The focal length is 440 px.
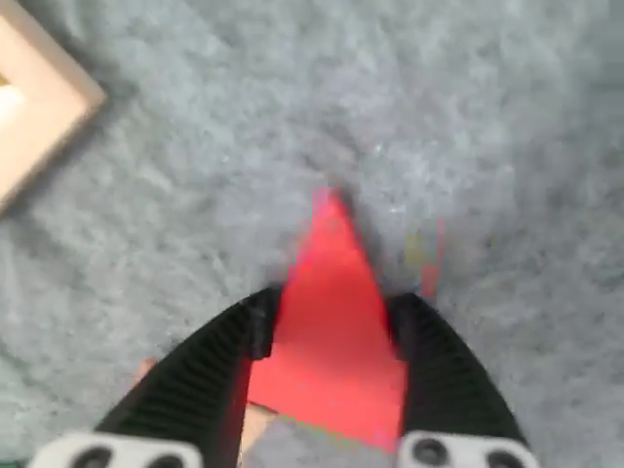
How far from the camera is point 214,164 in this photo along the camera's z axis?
9.8 centimetres

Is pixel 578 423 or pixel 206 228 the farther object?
pixel 578 423

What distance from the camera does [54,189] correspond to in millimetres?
103

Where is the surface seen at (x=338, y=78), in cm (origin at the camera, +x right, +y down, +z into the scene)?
(0.4, -3.1, 8.9)

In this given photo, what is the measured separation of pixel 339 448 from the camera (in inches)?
5.46

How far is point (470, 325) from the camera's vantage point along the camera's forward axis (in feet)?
0.377

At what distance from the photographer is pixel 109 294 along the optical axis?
11.6 centimetres

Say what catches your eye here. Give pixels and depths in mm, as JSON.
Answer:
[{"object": "red triangle", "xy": [336, 283], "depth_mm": 108}, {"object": "tray", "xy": [39, 97], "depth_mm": 86}]

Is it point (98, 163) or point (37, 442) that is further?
point (37, 442)

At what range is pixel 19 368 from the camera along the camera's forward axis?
0.424ft

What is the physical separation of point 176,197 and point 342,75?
0.152 feet

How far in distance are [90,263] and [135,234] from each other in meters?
0.016

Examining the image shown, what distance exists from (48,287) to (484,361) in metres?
0.118

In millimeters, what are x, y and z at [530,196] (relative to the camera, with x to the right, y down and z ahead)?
(47, -8, 98)

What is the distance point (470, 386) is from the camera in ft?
0.295

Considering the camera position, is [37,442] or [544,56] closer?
[544,56]

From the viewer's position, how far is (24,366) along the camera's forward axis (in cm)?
12.9

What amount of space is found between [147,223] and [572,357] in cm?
11.5
